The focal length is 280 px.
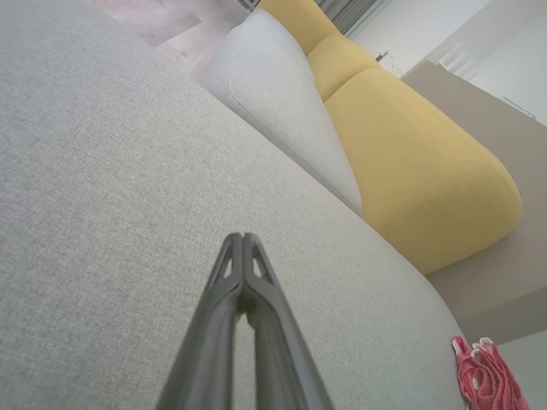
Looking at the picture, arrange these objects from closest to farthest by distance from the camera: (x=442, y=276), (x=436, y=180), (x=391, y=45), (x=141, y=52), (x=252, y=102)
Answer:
(x=141, y=52)
(x=252, y=102)
(x=436, y=180)
(x=442, y=276)
(x=391, y=45)

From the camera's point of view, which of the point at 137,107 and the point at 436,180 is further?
the point at 436,180

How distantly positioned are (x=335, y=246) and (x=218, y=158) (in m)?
0.200

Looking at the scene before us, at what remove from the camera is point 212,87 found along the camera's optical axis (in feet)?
2.188

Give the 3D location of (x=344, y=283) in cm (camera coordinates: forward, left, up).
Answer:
(35.3, -8.7, -9.8)

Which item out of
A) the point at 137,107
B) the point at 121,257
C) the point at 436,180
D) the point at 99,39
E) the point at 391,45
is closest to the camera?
the point at 121,257

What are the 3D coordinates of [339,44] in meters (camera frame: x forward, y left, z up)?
(2.225, -0.497, 1.227)

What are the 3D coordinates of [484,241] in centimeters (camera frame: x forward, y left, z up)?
(87.5, -62.0, -11.0)

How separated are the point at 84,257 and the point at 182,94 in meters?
0.265

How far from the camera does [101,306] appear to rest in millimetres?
147

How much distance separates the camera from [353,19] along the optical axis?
3.368m

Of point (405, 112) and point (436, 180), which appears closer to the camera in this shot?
point (436, 180)

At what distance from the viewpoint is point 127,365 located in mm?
143

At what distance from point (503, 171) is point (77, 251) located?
0.983 metres

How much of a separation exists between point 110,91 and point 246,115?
408 mm

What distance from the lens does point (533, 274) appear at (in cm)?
79.6

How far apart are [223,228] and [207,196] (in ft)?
0.114

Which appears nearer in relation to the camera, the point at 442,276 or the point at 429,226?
the point at 429,226

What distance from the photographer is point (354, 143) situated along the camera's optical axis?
1.209 m

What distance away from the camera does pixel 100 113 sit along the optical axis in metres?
0.224

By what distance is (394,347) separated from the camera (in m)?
0.363

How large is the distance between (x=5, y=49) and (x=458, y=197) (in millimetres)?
925

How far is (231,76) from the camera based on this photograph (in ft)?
2.254
